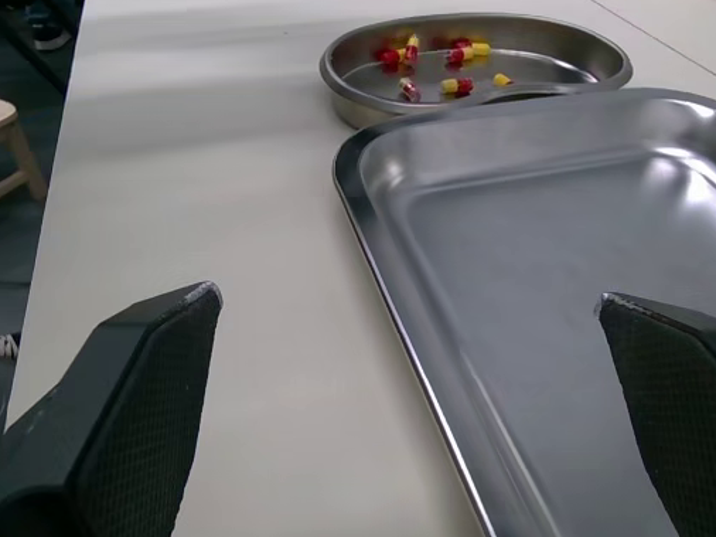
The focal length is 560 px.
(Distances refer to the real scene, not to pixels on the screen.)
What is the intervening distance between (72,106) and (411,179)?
0.20 m

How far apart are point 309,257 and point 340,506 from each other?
0.331ft

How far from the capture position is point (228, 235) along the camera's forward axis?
231mm

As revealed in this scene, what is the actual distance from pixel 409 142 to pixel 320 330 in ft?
0.33

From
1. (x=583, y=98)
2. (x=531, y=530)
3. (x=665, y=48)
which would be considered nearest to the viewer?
(x=531, y=530)

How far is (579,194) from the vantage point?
0.827 ft

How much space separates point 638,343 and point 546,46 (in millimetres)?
320

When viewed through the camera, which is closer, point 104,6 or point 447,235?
point 447,235

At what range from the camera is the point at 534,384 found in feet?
0.58

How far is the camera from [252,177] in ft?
0.86

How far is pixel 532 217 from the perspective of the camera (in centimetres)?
24.0

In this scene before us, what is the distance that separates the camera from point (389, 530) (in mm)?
145

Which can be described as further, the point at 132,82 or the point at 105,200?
the point at 132,82

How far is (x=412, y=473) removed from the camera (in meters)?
0.16

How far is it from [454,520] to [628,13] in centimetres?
45.2

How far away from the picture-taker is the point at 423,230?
0.23 m

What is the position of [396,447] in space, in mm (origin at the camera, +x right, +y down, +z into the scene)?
(12, 53, 162)

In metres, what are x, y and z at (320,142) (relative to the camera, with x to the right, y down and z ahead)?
(-0.019, -0.065, 0.285)

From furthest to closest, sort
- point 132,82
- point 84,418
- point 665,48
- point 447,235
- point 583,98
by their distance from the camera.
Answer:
point 665,48 → point 132,82 → point 583,98 → point 447,235 → point 84,418

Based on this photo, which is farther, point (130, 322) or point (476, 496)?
point (476, 496)

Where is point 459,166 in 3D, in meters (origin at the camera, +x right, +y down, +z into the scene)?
(0.047, -0.047, 0.256)

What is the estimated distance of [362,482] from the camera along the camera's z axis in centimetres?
15.5
